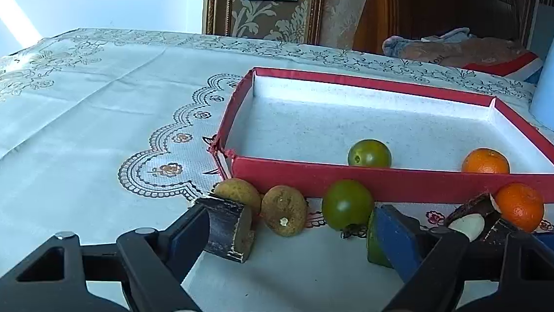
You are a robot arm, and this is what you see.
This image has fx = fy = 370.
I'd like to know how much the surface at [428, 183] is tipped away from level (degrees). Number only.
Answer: 80
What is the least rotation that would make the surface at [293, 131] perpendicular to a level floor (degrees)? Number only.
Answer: 88
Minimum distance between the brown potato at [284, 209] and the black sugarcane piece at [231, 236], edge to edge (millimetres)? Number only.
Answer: 17
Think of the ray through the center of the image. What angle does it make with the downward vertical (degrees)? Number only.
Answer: 60
